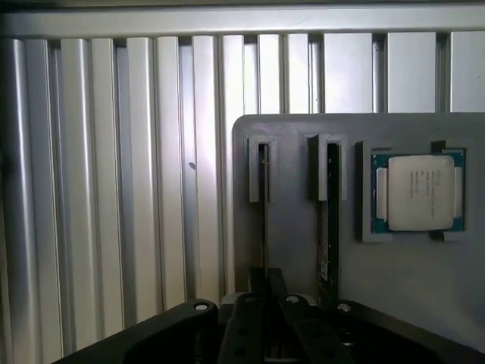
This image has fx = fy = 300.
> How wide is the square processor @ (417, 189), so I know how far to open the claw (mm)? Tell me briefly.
The true width of the square processor @ (417, 189) is 51 mm.
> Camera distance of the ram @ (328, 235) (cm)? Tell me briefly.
From where the picture was taken, the ram @ (328, 235) is about 16.0 cm away.
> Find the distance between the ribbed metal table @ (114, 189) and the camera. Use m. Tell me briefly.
The distance between the lens and the ribbed metal table @ (114, 189) is 0.188 m.
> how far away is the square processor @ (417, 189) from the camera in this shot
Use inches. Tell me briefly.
In camera coordinates, the square processor @ (417, 189) has a depth of 6.4 in.
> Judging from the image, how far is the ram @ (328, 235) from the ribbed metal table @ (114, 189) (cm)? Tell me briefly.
Taking depth into account, the ram @ (328, 235) and the ribbed metal table @ (114, 189) are 13.2 cm apart.
